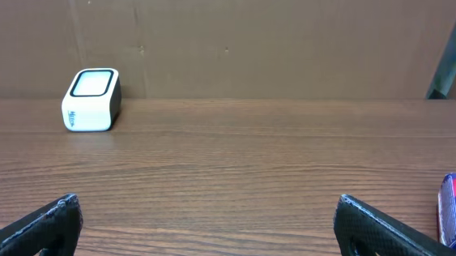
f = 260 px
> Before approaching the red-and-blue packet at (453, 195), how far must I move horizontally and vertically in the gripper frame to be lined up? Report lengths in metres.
right by 0.27 / down by 0.13
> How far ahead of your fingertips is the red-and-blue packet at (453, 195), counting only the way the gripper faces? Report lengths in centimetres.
15
